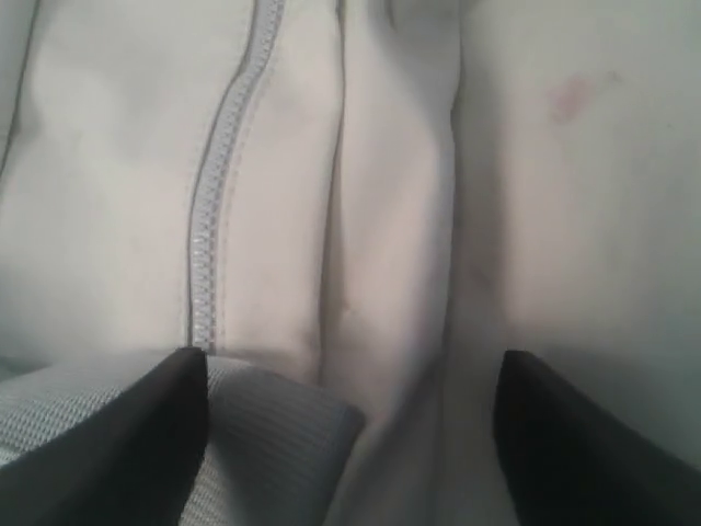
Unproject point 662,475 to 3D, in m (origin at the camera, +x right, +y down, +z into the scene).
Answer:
(0.042, 0.032, 0.073)

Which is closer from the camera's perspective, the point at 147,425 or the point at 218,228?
the point at 147,425

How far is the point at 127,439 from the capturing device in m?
0.08

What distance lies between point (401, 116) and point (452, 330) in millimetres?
52

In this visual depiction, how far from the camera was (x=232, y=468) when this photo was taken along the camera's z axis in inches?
4.29

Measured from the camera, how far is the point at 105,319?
15.5 centimetres

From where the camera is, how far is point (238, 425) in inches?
4.37

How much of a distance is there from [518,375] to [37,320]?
13.8 cm

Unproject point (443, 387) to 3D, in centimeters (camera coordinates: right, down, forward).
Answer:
(2.2, 3.5, 12.7)

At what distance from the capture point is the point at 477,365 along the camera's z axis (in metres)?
0.13

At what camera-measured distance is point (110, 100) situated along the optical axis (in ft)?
0.54

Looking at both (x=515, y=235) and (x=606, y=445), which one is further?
(x=515, y=235)

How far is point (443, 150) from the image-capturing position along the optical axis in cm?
12.7

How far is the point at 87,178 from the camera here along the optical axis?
0.16m

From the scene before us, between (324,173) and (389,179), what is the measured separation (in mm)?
16

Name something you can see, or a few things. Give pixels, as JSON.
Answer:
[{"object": "faint pink stain", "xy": [569, 96]}, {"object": "closed grey zipper", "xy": [214, 198]}]

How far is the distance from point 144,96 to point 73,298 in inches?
2.48

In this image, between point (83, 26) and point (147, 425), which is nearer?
point (147, 425)
